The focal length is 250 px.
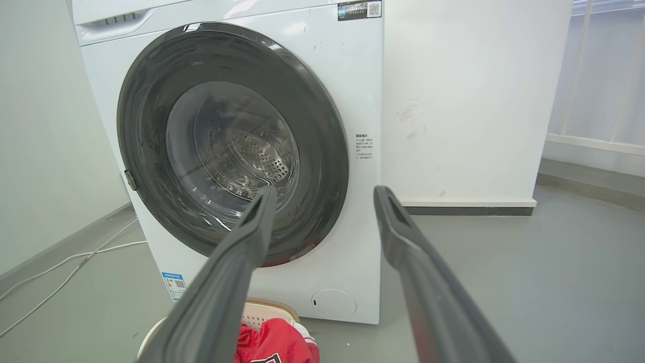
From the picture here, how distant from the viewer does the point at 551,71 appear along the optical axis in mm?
845

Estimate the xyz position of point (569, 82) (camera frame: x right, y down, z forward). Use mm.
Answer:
(1324, -513, 1244)

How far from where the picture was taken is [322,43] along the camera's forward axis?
401 mm

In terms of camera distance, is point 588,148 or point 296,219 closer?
point 296,219

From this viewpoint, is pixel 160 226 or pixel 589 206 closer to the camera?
pixel 160 226

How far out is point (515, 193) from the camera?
1038mm

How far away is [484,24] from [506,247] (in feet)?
2.623

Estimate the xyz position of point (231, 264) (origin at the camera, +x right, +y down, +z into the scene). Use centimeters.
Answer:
(-2.6, 2.6, 7.4)

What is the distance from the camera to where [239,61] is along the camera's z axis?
1.331 ft

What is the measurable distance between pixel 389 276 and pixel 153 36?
88.0 cm

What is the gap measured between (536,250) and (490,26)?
0.807m

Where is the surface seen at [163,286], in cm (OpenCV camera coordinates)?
(-54.6, 37.3, 85.1)

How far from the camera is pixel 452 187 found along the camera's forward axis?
107.5 centimetres

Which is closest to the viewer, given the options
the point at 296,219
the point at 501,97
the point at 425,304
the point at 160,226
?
the point at 425,304

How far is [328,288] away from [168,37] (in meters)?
0.608

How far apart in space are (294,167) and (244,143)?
12.9 centimetres

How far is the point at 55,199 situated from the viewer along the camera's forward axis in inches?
40.11

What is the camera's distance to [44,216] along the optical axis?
0.976 m

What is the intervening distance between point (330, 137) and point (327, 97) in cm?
6.5

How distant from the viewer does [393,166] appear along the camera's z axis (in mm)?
1088

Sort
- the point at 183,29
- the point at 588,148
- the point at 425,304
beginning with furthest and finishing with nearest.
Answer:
the point at 588,148 → the point at 183,29 → the point at 425,304

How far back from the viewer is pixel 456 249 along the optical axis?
3.016 feet

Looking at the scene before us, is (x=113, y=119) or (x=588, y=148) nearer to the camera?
(x=113, y=119)
